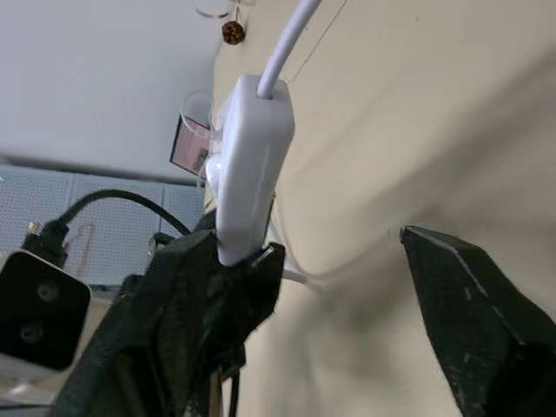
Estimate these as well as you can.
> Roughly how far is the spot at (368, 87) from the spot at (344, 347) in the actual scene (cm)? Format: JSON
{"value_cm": 14.9}
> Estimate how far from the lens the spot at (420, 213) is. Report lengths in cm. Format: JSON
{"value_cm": 14.6}
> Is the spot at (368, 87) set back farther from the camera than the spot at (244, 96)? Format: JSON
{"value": true}
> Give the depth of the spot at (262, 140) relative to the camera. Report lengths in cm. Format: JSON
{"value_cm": 7.8}
